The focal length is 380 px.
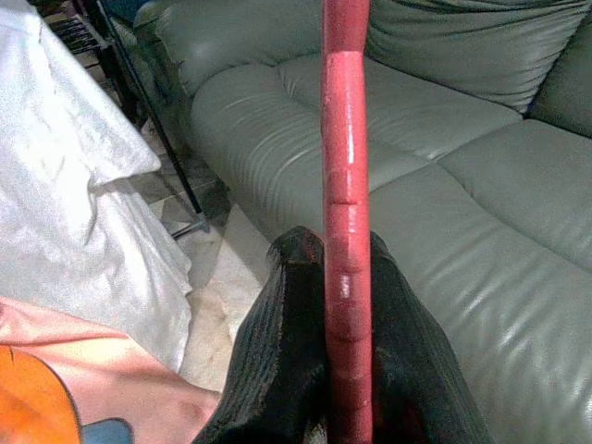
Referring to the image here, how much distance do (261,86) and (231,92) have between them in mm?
72

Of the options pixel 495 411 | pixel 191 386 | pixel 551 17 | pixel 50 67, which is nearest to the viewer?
pixel 191 386

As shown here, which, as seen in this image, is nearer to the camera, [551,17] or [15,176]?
[15,176]

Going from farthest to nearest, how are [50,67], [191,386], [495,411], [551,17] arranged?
1. [551,17]
2. [50,67]
3. [495,411]
4. [191,386]

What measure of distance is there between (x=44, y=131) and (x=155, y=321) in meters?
0.43

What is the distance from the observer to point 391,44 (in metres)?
0.96

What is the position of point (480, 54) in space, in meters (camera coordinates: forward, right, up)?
(0.854, 0.425, 0.376)

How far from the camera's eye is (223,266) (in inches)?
43.69

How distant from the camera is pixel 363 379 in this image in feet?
0.19

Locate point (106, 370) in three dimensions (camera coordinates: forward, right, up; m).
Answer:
(0.262, -0.135, -0.109)

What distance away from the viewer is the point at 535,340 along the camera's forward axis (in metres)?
0.43

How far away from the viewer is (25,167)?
1.701 feet

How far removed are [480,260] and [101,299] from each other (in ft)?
2.04

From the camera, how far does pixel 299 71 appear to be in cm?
96.4

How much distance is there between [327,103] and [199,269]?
1.11 m

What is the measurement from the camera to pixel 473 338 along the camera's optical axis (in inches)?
18.15

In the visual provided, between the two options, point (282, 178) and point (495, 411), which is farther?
point (282, 178)

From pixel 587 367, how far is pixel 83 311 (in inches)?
27.79

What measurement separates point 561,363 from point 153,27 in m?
1.16

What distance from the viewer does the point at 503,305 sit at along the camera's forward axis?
1.540 feet

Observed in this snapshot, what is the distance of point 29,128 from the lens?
0.53m

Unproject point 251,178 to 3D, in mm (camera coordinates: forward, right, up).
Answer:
(736, -90, 75)
